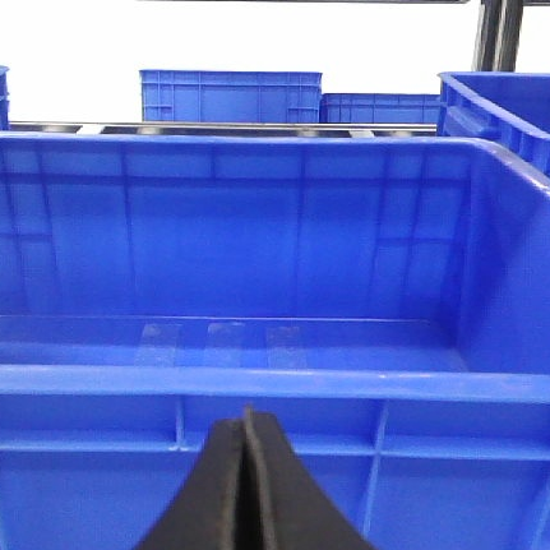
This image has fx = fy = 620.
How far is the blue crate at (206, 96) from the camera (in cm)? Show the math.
Actual span ~ 38.5 cm
Edge pixels: (141, 95), (319, 98)
Apparent span = sqrt((319 - 141)**2 + (98 - 95)**2) = 178 px
Distance from the camera = focal length * actual span / apparent span = 620 * 38.5 / 178 = 134.1 cm
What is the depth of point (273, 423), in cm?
11.0
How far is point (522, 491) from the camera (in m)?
0.226
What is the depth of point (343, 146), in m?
0.464
